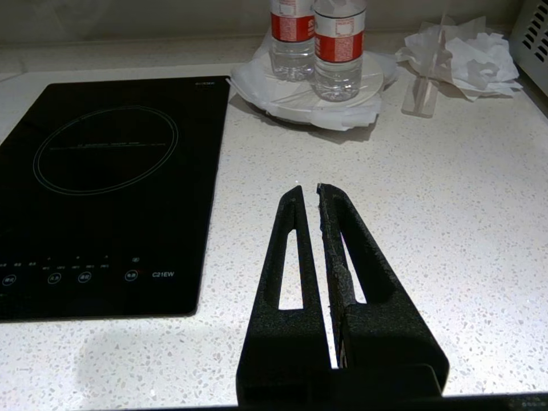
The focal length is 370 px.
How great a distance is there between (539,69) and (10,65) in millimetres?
874

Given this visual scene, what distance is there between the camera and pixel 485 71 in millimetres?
543

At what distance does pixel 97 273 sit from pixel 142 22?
459 mm

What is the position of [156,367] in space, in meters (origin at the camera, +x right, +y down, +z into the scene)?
(-0.100, 0.137, 0.312)

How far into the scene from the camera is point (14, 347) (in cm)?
33.1

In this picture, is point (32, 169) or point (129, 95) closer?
point (32, 169)

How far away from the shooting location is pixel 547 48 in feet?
1.641

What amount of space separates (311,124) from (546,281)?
1.047ft

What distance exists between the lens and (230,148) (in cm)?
50.2

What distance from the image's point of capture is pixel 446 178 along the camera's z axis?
0.441m

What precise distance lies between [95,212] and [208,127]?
0.193m

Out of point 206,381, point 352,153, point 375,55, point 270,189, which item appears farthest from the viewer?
point 375,55

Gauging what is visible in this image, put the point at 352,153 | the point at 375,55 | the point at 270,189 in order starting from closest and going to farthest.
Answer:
the point at 270,189 < the point at 352,153 < the point at 375,55

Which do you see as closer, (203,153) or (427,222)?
(427,222)

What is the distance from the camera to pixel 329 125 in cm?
47.9

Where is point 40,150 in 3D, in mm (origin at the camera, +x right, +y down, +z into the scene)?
(-322, -75, 515)

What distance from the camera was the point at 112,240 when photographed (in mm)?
402

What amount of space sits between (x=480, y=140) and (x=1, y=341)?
58.5 centimetres

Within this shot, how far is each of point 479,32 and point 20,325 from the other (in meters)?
0.740

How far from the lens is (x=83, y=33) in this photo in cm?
64.5

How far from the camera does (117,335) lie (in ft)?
1.089

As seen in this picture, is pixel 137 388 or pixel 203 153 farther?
pixel 203 153

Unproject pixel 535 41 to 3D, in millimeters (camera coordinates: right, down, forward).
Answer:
(386, -242, 524)
